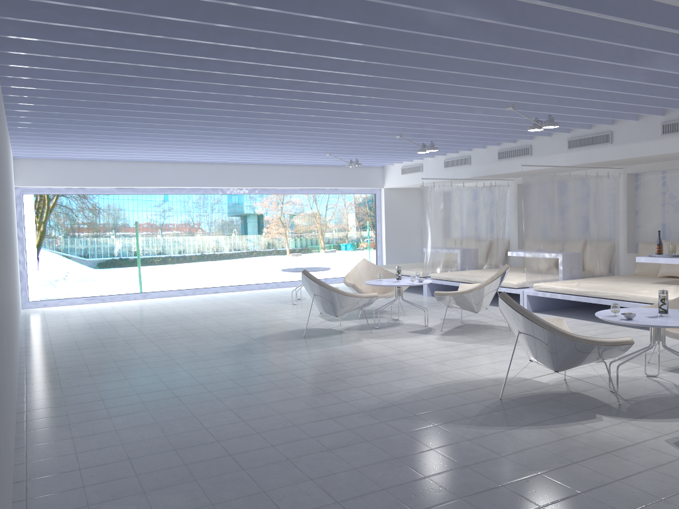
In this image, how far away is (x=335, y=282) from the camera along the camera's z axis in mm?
12392

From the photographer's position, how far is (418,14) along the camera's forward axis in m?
3.69

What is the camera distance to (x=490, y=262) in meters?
10.5

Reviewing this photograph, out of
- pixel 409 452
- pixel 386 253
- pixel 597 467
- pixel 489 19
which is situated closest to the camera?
pixel 597 467

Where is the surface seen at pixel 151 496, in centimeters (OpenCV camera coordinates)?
(-89, 115, 278)

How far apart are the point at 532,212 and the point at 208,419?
5.56m

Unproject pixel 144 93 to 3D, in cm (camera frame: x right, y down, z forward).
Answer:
(-175, -144, 527)

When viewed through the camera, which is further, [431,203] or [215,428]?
[431,203]

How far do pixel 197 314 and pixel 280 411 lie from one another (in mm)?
4870

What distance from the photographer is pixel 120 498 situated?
2773 mm

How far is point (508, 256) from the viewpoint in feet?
35.8

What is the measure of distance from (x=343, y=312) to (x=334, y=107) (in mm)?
2247

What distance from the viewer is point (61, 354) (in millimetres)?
6058

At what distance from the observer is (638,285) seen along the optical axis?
23.5 ft

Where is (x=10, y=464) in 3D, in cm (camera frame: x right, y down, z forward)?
(-158, 101, 282)

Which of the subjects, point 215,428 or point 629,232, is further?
point 629,232

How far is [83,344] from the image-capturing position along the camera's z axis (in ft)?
21.5

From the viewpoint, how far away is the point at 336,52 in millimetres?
4208

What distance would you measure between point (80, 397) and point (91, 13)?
2.75m

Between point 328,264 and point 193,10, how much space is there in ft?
35.8

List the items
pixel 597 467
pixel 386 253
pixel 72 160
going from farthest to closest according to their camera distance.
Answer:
1. pixel 386 253
2. pixel 72 160
3. pixel 597 467

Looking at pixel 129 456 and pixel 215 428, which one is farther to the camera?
pixel 215 428

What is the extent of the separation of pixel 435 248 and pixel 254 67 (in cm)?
594
